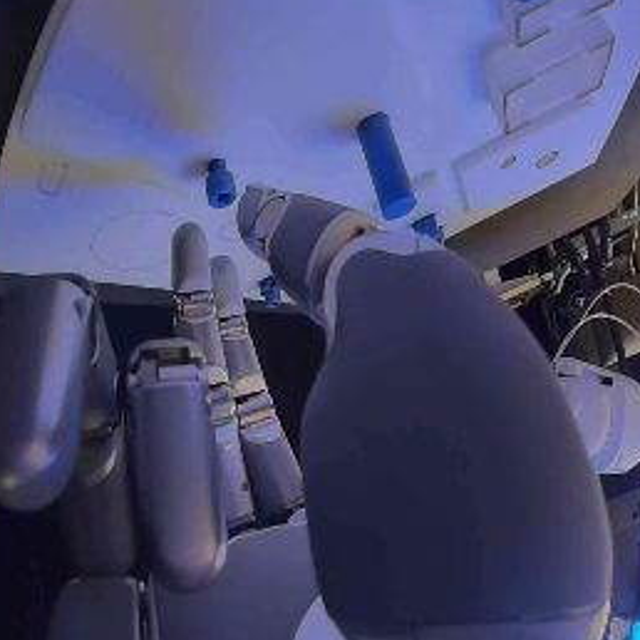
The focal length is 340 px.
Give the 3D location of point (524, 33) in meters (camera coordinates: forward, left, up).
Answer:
(0.111, -0.090, 0.102)

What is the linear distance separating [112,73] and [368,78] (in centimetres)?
10.6

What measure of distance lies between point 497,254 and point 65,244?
2.090ft

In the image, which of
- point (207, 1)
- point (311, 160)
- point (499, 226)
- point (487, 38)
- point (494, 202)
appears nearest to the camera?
point (207, 1)

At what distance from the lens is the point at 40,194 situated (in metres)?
0.121

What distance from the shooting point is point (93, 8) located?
7.0 centimetres

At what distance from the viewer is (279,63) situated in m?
0.116

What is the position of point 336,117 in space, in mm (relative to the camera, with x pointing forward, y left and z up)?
(154, -8, 80)

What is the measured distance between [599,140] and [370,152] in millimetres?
280

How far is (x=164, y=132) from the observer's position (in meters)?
0.126

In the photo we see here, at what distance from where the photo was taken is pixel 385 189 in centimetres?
14.0

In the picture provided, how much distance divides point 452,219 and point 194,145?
10.22 inches

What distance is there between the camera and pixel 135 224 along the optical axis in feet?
0.572

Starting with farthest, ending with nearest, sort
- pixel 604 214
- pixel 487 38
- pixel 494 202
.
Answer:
pixel 604 214
pixel 494 202
pixel 487 38

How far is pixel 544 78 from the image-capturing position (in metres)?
0.132

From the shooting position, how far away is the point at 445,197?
0.863ft

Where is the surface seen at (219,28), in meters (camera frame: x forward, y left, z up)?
(0.095, 0.034, 0.080)

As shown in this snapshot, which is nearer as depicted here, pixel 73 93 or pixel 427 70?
pixel 73 93

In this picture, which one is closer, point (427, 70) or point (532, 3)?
point (532, 3)

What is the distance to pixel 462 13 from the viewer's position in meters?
0.112

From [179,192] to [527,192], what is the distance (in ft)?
1.112

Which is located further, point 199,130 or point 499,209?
point 499,209

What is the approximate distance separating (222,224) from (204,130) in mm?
76
